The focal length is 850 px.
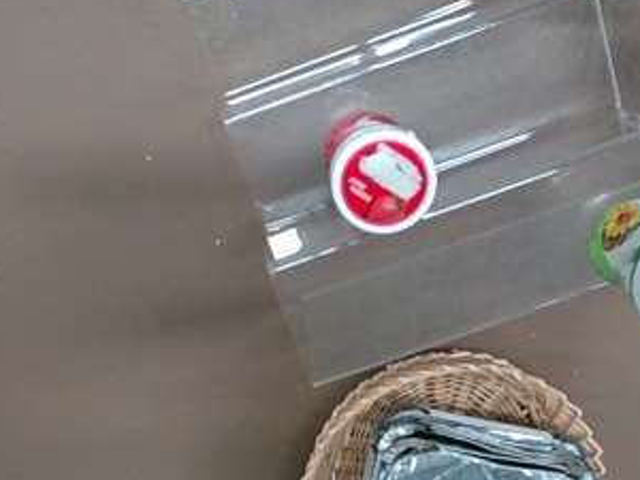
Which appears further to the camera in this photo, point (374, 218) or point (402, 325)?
point (402, 325)

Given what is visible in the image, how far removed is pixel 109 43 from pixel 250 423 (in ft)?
0.967

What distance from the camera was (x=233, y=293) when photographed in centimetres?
61.7

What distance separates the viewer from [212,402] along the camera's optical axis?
0.636 metres

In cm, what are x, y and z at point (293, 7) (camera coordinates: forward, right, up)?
(55.7, -1.7, 15.1)

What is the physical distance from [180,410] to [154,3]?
0.295 meters

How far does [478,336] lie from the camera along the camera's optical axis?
0.632 meters

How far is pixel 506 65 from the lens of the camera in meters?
0.582

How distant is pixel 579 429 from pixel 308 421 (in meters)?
0.201

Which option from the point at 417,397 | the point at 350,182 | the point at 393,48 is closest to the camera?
the point at 350,182

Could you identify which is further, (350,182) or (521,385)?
(521,385)

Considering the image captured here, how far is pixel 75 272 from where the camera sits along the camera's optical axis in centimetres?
60.2

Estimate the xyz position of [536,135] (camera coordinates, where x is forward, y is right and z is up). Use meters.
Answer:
(0.594, 0.151, 0.073)

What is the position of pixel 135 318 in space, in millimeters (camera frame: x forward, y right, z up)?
(615, -135, -58)

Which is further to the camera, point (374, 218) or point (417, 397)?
point (417, 397)

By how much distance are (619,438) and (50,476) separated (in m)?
0.443

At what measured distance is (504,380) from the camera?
2.034 feet

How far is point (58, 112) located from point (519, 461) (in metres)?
0.392

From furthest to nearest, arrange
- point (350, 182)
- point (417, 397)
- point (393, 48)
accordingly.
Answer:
1. point (417, 397)
2. point (393, 48)
3. point (350, 182)

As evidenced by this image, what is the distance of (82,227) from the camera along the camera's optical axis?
59.3cm

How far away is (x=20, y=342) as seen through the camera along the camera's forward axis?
61.4cm

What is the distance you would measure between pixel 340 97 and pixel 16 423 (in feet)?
1.123

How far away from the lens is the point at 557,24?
0.575 m
